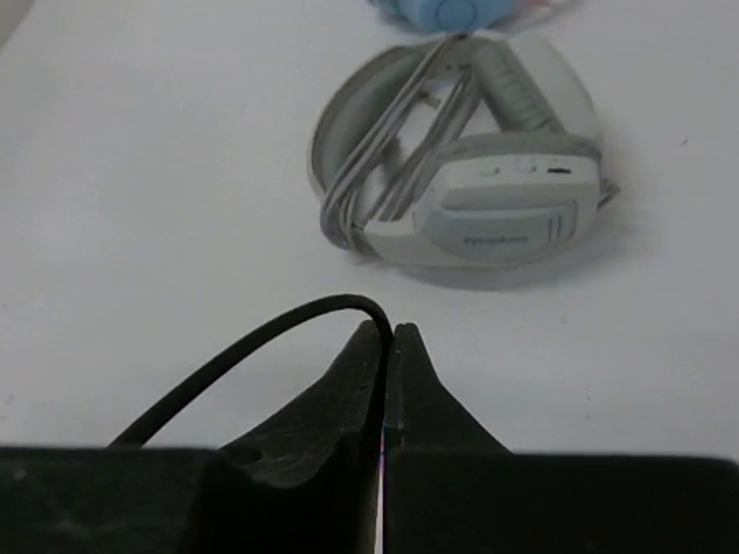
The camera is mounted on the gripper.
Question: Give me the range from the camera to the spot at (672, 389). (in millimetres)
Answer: 362 mm

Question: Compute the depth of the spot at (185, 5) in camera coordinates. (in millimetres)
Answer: 700 mm

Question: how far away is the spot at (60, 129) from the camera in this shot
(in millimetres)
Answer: 657 mm

